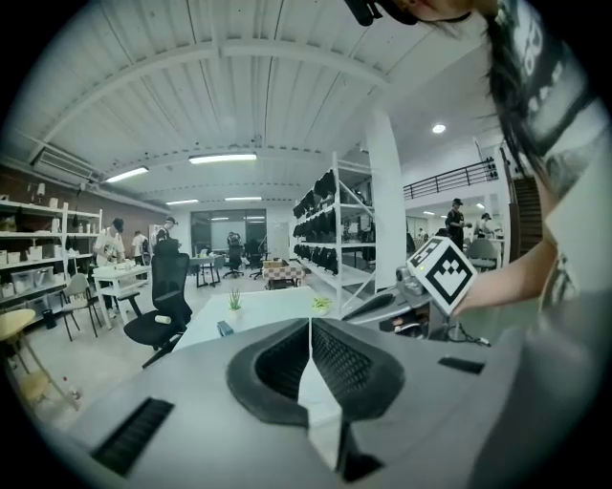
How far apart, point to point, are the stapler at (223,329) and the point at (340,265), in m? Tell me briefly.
Taking depth into account, the stapler at (223,329) and the point at (340,265) are 1.204 m apart.
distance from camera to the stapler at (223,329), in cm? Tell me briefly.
The depth of the stapler at (223,329) is 39.3 cm.
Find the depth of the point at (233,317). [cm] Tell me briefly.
The point at (233,317) is at a depth of 54.3 cm.
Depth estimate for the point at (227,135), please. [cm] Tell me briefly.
The point at (227,135) has a depth from the camera of 192.2 cm.
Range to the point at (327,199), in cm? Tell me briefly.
Measured from the camera, the point at (327,199) is 187.4 cm away.
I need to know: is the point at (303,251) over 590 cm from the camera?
No
